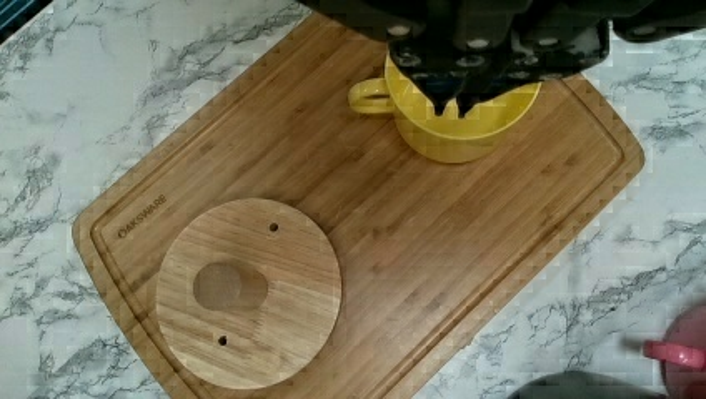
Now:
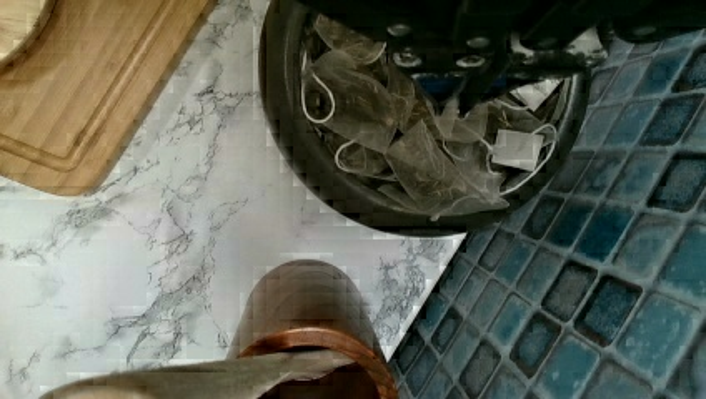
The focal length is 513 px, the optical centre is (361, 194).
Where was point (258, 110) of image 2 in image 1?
out of view
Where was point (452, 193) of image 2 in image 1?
out of view
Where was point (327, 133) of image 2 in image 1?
out of view
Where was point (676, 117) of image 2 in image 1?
out of view
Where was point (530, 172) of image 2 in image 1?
out of view
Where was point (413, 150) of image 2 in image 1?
out of view
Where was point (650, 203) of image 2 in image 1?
out of view
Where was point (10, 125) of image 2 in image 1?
out of view
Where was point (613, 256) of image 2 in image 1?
out of view
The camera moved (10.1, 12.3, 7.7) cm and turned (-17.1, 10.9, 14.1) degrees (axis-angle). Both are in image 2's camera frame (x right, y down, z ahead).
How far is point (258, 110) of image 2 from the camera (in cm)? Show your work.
In image 1: out of view, so can't triangulate
Estimated depth ~ 36.1 cm
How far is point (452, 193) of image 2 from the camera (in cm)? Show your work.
In image 1: out of view, so can't triangulate
Estimated depth ~ 23.1 cm
